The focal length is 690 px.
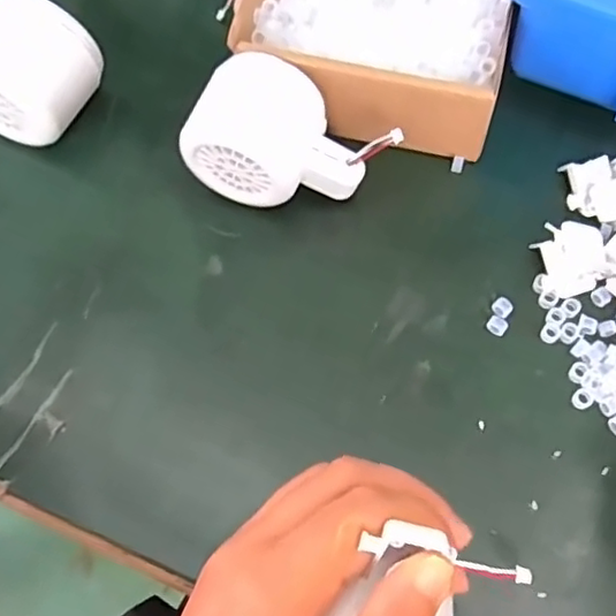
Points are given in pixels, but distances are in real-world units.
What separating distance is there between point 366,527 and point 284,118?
0.651 feet

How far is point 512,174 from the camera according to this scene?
14.18 inches

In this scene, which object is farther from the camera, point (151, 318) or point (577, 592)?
point (151, 318)

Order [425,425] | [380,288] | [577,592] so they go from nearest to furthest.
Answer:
[577,592] < [425,425] < [380,288]

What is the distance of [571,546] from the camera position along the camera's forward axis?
28.2cm

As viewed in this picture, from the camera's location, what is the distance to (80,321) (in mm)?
339

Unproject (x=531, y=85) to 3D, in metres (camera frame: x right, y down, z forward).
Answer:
(0.126, -0.126, 0.376)

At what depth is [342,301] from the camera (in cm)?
34.0

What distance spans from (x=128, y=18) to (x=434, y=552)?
0.383 meters

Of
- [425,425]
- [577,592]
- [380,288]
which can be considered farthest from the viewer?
[380,288]

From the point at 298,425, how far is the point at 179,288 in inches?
3.52

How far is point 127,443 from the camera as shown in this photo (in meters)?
0.314

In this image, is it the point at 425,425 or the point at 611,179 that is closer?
the point at 425,425

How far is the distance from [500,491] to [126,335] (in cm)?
18.4

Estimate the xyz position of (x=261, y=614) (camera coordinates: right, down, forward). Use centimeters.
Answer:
(-1.3, 8.9, 20.6)

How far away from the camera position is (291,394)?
0.320 meters

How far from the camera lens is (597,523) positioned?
0.286m

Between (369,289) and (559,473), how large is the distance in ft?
0.407

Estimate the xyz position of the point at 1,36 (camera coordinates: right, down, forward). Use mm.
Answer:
(-145, -130, 350)

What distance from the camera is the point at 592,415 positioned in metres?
0.304

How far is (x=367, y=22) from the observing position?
37.3cm

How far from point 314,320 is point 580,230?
5.54 inches

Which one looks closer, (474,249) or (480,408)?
(480,408)
